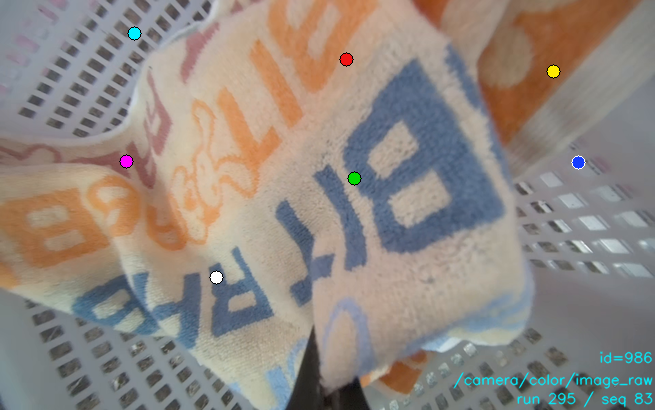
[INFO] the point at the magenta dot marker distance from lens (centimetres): 16.8
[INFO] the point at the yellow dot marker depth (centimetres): 6.2
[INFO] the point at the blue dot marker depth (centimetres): 7.6
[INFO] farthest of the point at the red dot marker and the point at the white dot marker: point at the white dot marker
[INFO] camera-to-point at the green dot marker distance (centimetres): 7.6
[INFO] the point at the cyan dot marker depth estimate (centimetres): 15.8
